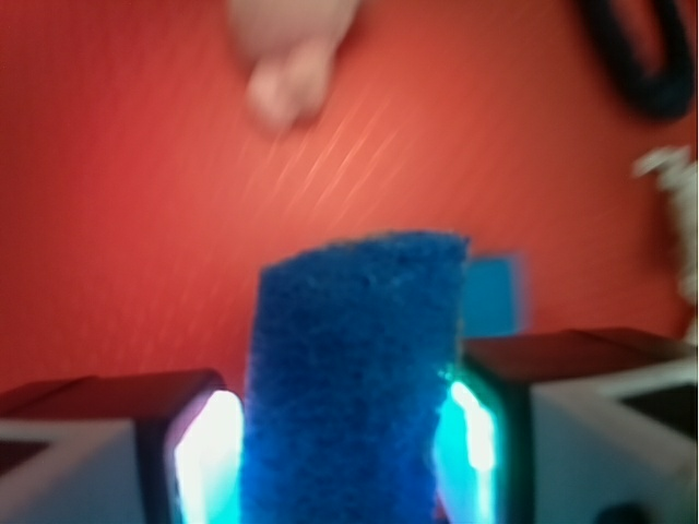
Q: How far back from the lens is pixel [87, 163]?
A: roughly 12.6cm
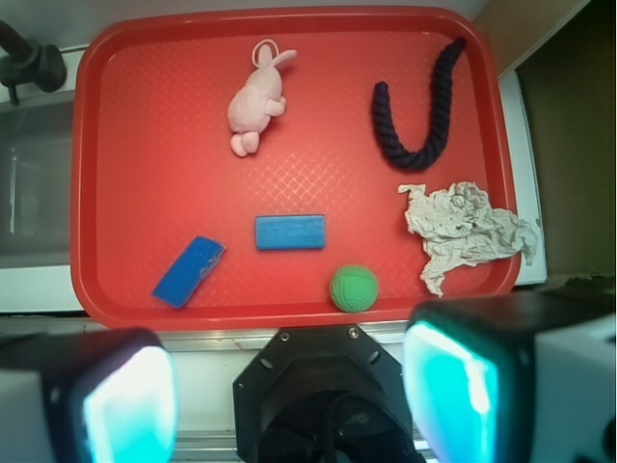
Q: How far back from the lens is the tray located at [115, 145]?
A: roughly 29.8cm
